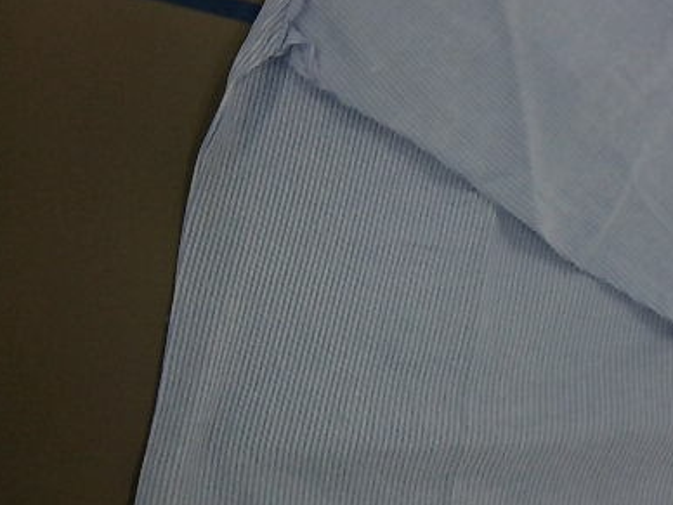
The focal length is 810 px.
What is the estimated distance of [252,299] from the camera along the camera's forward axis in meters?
0.338

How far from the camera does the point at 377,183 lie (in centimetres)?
35.1

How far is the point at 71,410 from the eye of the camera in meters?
0.327

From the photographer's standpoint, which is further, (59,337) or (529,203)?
(529,203)

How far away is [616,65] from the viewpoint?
1.197 ft

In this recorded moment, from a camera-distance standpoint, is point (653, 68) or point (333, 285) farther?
point (653, 68)

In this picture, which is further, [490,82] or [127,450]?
[490,82]

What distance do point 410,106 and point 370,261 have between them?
2.76 inches

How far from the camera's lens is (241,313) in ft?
1.106

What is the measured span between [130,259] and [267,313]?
5.9 cm

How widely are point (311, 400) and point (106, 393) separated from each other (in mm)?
81

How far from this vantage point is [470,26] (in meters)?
0.358

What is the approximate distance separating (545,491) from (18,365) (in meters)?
0.222

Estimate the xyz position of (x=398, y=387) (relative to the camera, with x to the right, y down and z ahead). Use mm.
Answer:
(26, 57, 340)

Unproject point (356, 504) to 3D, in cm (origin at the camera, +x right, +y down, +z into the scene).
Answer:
(0.8, 10.4, 33.3)

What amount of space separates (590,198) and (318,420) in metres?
0.155

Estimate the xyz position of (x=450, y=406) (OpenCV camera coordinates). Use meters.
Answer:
(0.048, 0.066, 0.340)

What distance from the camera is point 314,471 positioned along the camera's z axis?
0.330 metres

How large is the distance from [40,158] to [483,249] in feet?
0.615

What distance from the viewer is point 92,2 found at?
34.5cm

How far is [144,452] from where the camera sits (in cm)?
32.9
